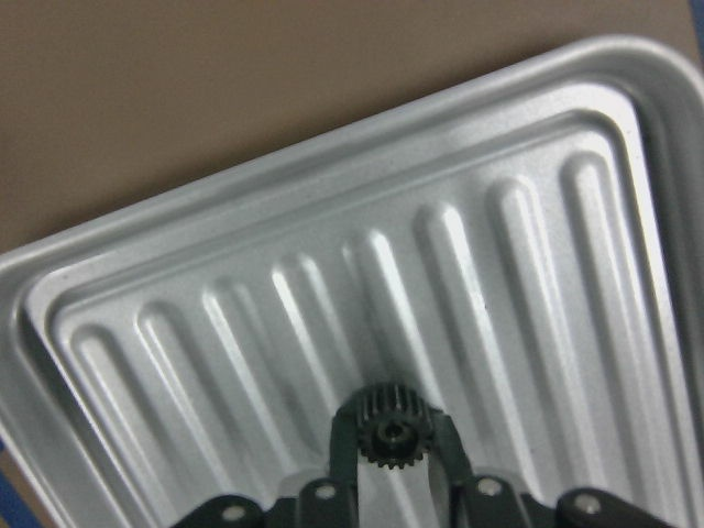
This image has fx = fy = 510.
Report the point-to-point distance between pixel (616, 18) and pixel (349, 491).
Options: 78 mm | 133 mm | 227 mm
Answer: 133 mm
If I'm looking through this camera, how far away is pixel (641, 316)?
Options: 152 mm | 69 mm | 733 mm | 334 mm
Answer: 152 mm
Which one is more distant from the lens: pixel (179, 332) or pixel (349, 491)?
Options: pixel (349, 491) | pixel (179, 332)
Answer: pixel (179, 332)
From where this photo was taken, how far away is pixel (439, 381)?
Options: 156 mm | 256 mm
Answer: 156 mm
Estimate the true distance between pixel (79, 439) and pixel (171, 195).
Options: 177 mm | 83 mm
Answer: 83 mm
